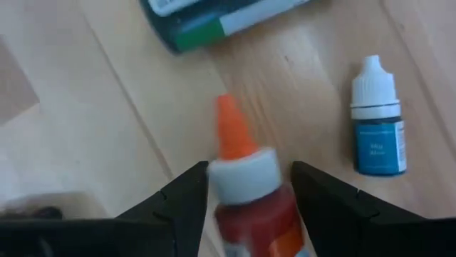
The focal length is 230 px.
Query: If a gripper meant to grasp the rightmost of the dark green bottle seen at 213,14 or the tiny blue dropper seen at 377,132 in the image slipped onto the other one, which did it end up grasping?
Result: the dark green bottle
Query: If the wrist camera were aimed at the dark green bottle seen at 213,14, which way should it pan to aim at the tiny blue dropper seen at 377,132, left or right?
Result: right
